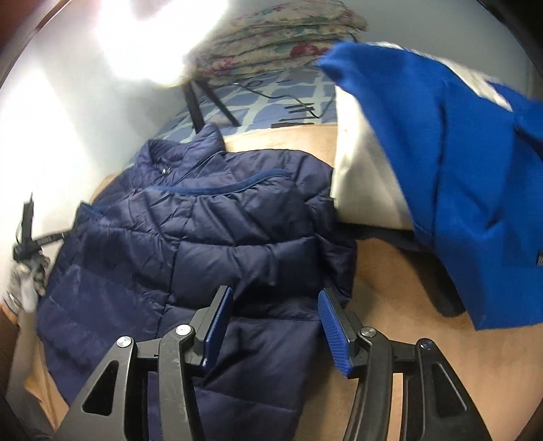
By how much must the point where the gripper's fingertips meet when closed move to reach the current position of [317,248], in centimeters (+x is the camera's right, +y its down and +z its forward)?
(3.0, -2.7, 1.6)

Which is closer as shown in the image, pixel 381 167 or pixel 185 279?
pixel 381 167

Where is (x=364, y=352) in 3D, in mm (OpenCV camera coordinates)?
(35, 45, 64)

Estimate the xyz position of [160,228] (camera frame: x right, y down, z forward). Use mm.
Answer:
(-100, -6, 164)

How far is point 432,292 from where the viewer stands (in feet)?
0.40

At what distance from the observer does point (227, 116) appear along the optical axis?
38.4cm

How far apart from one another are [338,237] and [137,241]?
0.17 metres

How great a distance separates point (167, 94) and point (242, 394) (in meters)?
0.95

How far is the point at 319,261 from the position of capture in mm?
145

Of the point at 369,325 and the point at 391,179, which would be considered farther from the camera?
the point at 369,325

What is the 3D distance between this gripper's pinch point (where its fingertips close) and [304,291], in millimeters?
22

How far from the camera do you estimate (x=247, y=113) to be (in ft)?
1.43

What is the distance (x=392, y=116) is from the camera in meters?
0.09

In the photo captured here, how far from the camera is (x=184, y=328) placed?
7.2 cm

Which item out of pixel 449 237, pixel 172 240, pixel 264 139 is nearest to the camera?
pixel 449 237

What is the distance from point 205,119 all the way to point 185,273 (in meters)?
0.53

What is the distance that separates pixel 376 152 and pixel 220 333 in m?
0.13

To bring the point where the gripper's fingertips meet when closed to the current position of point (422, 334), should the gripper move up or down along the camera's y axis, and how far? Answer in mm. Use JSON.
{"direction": "down", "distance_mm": 38}

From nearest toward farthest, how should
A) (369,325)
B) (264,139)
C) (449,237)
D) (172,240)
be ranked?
1. (449,237)
2. (369,325)
3. (172,240)
4. (264,139)

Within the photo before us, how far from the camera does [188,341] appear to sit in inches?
2.66

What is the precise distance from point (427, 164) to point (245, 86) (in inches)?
29.26

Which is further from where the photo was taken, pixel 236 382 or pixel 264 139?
pixel 264 139

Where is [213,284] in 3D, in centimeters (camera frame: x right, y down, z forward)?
(-4.3, 3.5, 14.1)

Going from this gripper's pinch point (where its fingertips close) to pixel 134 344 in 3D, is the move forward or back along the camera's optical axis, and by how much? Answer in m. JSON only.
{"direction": "back", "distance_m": 0.069}

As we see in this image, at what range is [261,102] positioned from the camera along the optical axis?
0.46 m

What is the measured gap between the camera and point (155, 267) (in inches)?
5.94

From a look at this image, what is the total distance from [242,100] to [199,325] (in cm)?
61.1
